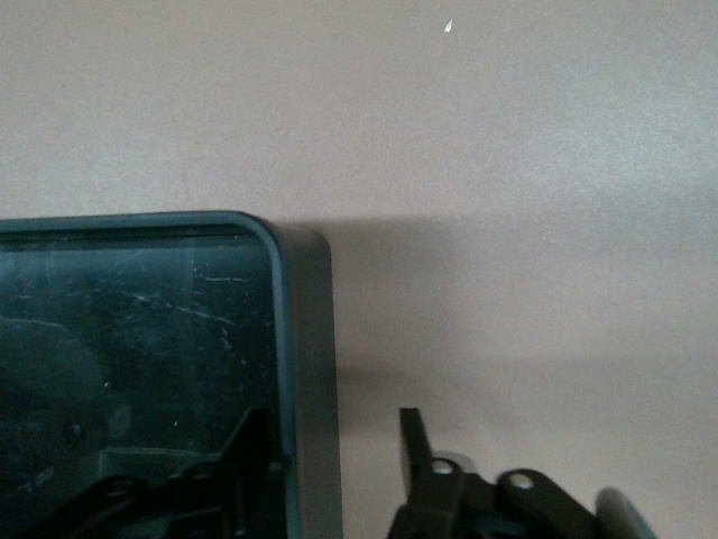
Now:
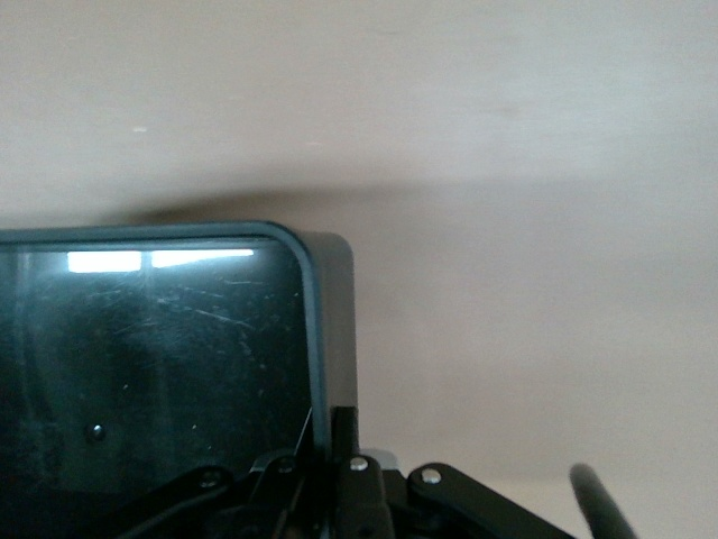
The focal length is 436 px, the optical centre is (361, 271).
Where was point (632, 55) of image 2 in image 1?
out of view
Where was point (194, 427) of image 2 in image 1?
moved
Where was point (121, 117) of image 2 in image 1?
[430, 19]
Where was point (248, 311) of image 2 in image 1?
moved
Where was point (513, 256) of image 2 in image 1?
out of view
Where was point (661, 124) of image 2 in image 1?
out of view
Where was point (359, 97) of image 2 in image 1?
out of view
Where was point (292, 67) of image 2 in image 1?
out of view
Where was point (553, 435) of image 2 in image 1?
out of view
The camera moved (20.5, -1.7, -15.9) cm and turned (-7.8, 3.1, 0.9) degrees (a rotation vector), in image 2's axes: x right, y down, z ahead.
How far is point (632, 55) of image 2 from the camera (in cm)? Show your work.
Same point in image 1: out of view, so can't triangulate
Estimated depth ≈ 29.5 cm
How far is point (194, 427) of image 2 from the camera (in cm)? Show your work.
Same point in image 1: it moved, so can't triangulate
Estimated depth ≈ 25.2 cm
